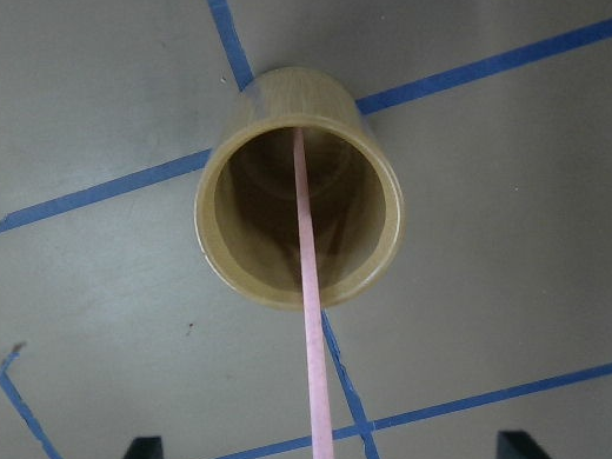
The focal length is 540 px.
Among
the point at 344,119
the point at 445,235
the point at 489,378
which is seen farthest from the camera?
the point at 489,378

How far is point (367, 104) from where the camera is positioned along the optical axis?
0.322 metres

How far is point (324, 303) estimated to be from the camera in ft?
0.744

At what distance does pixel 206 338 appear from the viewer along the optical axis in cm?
38.7

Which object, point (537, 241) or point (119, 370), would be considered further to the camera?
point (119, 370)

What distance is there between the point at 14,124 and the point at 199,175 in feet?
0.371

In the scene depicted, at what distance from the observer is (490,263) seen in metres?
0.367

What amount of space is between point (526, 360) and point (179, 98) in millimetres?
303

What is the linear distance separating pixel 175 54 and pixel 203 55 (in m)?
0.015

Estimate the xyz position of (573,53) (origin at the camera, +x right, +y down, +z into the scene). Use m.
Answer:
(0.151, -0.099, 0.314)

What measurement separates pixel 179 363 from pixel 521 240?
0.833ft

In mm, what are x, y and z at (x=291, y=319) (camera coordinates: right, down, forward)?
(-10, 64, 382)

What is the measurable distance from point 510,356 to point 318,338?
0.804ft

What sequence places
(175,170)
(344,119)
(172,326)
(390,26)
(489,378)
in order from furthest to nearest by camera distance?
(489,378) > (172,326) > (175,170) > (390,26) > (344,119)

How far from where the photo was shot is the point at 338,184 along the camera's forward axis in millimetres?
315

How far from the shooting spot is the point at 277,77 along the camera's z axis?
0.927 ft

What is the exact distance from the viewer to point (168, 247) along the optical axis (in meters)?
0.357

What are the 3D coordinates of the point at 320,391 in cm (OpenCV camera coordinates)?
(0.5, 5.9, 19.5)

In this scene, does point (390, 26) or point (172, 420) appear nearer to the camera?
point (390, 26)

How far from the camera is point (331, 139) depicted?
1.044ft

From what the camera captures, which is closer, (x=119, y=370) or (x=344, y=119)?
(x=344, y=119)

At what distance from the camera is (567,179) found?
0.344 meters

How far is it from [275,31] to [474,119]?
127 millimetres
